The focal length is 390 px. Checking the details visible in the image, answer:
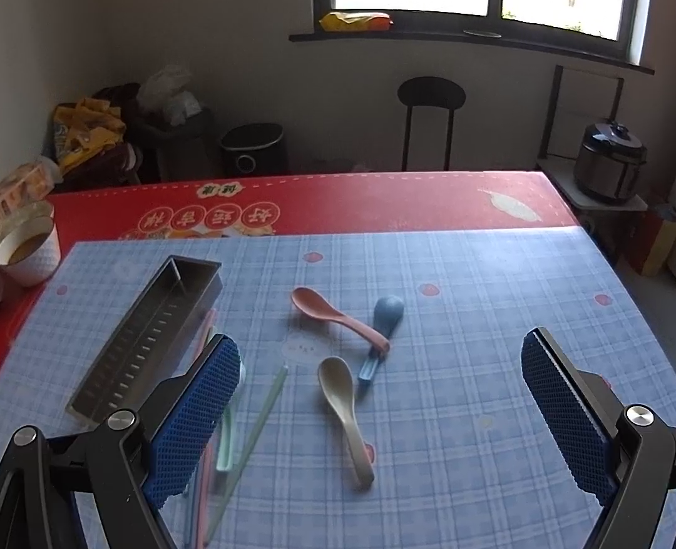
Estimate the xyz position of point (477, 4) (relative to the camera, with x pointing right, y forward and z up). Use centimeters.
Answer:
(53.4, 117.7, 106.3)

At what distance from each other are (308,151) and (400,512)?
1.369m

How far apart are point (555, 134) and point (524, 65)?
0.349m

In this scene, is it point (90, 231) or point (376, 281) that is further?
point (90, 231)

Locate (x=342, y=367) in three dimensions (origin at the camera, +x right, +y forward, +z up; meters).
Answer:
(0.004, 0.421, -0.104)

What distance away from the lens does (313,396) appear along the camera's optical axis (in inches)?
16.43

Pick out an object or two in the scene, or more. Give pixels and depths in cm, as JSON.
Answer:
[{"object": "checked cloth", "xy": [446, 273], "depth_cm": 54.7}]

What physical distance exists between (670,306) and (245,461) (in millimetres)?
1858

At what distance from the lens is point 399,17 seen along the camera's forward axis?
4.022 feet

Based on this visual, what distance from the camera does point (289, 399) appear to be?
0.416 m

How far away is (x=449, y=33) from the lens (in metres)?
1.149

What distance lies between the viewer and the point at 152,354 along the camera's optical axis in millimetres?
462

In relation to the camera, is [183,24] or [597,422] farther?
[183,24]

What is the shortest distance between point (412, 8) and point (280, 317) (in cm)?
134.3

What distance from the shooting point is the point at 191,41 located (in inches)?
46.54

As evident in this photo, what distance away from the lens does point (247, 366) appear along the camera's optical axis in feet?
1.474

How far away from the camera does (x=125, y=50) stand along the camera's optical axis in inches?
46.37

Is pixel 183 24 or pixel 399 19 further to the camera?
pixel 399 19
